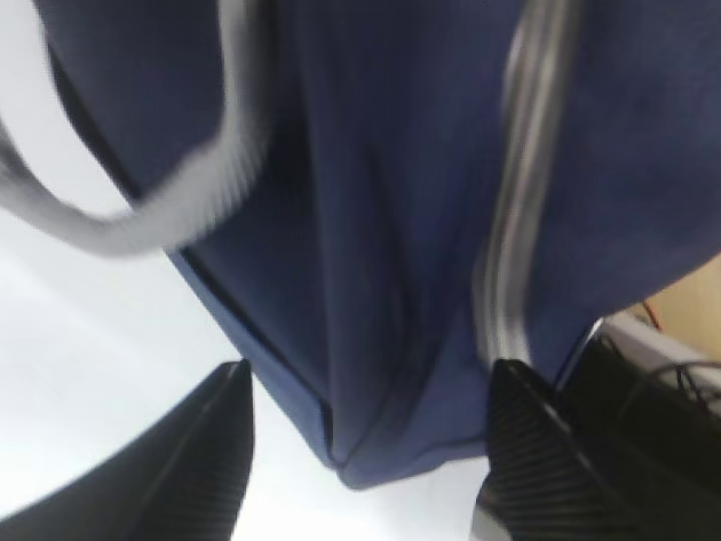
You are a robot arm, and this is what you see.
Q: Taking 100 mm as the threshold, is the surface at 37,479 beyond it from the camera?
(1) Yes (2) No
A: (1)
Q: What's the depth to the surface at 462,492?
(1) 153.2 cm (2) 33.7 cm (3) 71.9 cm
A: (2)
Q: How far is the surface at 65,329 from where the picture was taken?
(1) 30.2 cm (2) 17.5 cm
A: (1)
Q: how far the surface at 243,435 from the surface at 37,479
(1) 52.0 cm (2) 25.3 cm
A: (2)
